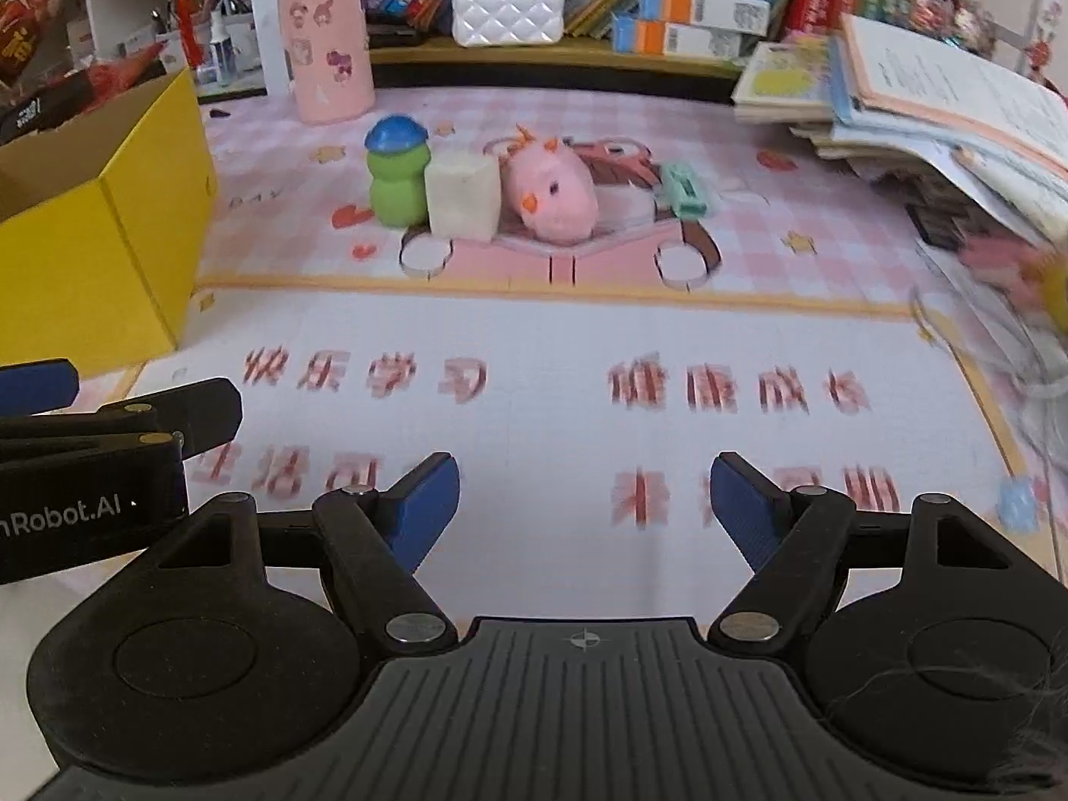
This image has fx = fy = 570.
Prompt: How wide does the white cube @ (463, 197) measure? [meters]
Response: It's about 0.047 meters across.

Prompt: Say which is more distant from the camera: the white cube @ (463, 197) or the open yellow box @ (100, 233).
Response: The white cube.

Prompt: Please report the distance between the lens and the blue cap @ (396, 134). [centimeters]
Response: Approximately 33.0 centimeters.

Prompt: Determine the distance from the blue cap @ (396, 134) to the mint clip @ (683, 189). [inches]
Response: Approximately 8.0 inches.

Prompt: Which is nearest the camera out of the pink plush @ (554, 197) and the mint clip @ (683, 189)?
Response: The pink plush, by the look of it.

